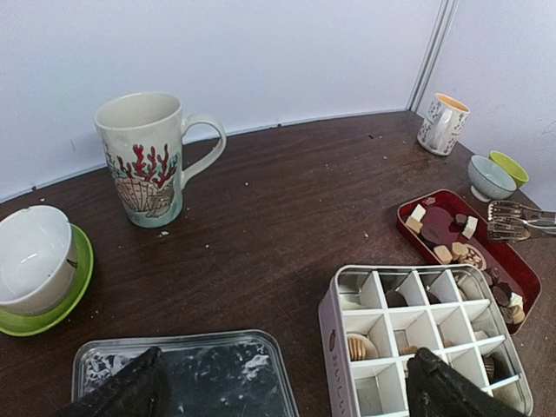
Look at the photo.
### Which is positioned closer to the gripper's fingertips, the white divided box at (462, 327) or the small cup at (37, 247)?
The white divided box

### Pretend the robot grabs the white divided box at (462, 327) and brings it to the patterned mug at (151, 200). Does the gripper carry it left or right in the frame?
Left

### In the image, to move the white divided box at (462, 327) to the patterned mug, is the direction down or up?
Up

